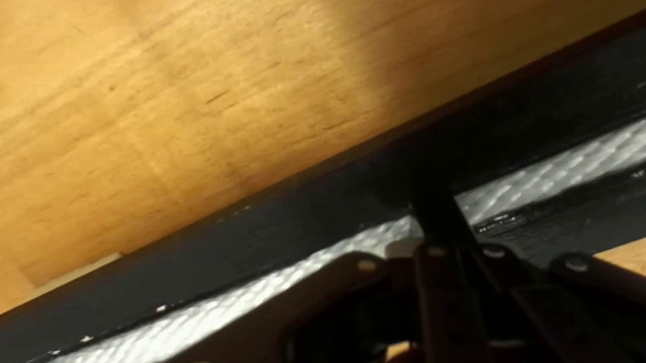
Check if the surface at (229, 238) is closer to camera than the surface at (551, 194). Answer yes or no.

no

When you look at this picture and think about how far things are from the camera, which would you say is nearer, the surface at (451, 40) or the surface at (565, 97)?

the surface at (565, 97)

farther from camera: the surface at (294, 321) than the surface at (255, 252)? Answer yes or no.

no

Estimate the distance from the camera to the surface at (371, 47). Roughly is fine.

202 millimeters

How far is the surface at (551, 194) away from the surface at (451, 40)? Roughly is fine.

75 millimeters

